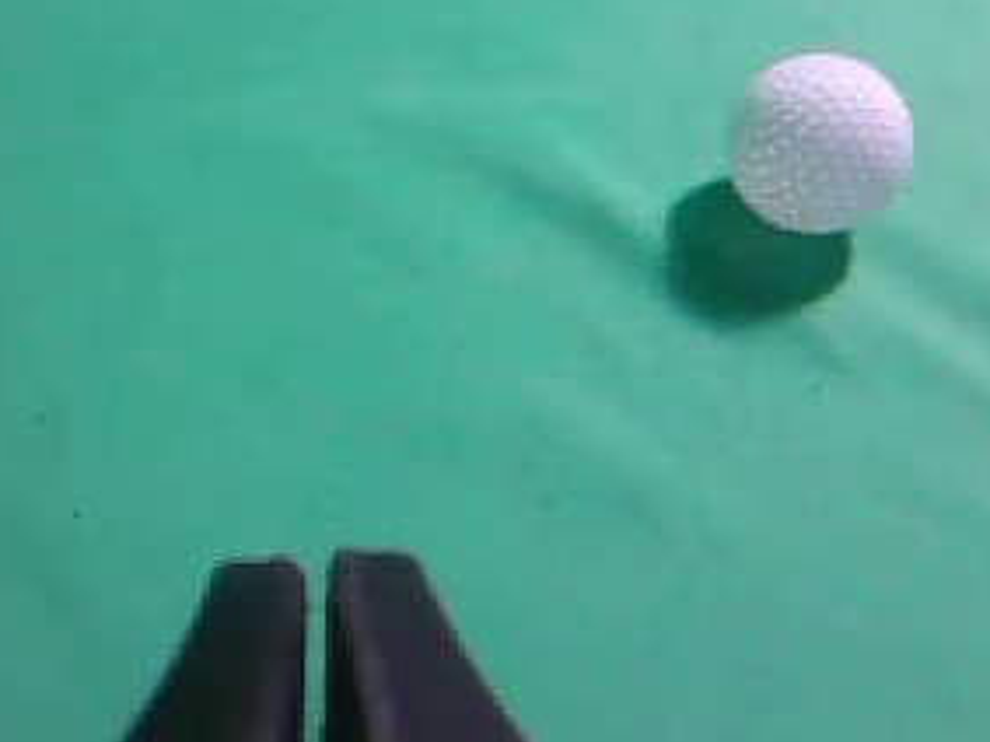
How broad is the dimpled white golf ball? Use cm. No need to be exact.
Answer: 4 cm
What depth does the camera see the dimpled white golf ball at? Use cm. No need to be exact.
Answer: 37 cm
